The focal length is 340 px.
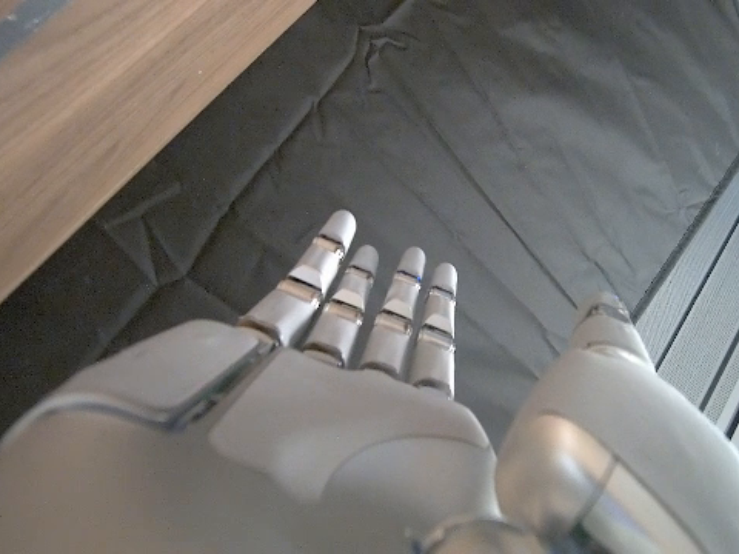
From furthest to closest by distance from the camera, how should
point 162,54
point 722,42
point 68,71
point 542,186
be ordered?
1. point 722,42
2. point 542,186
3. point 162,54
4. point 68,71

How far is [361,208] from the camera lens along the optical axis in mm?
535

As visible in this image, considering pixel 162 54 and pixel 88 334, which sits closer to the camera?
pixel 162 54

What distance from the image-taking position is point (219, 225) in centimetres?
49.1

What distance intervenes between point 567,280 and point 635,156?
0.979 feet

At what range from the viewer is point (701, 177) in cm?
74.0

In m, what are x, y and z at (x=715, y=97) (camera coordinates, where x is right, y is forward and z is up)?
(0.834, 0.722, 0.402)

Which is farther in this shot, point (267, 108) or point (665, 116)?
point (665, 116)

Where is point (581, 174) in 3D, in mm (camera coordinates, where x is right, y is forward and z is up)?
(429, 640, 192)

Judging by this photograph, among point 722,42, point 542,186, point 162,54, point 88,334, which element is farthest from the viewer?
point 722,42

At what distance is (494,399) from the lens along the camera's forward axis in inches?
25.62

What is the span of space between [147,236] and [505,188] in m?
0.55

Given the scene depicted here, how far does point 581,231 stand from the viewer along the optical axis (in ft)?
2.15

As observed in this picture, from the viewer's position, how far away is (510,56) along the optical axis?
1.872ft

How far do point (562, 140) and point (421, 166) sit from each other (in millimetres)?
305

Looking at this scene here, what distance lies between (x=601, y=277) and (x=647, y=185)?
22.6 cm

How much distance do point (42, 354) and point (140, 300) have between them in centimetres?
11.0

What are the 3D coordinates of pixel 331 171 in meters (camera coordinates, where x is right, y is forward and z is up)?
(-0.050, 0.518, 0.142)

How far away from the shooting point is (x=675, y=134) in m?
0.70

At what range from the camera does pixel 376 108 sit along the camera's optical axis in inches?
20.60

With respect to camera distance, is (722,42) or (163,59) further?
(722,42)

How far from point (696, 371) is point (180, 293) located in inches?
57.74

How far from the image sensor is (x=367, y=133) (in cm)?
52.4
